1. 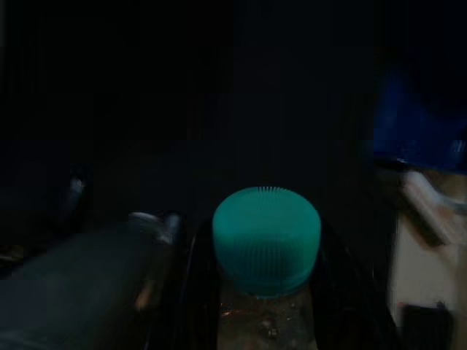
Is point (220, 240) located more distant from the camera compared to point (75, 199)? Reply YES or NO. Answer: NO
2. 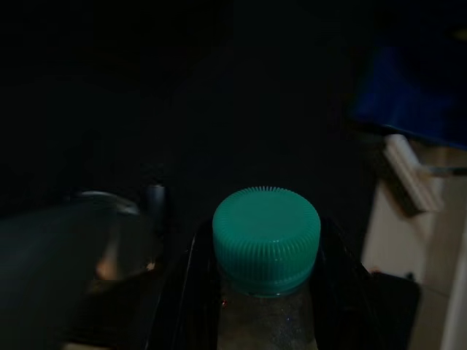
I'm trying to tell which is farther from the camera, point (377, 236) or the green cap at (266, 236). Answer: point (377, 236)
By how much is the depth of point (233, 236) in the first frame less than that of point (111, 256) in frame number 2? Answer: 7.7 inches
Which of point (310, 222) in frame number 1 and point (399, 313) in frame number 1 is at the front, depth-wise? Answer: point (310, 222) in frame number 1
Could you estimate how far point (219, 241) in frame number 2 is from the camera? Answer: 2.7 inches
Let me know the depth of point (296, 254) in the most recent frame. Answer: 2.6 inches
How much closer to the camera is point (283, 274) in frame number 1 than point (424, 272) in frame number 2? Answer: 20.4 inches
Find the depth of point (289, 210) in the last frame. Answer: 2.9 inches
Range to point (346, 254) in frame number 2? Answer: 3.1 inches
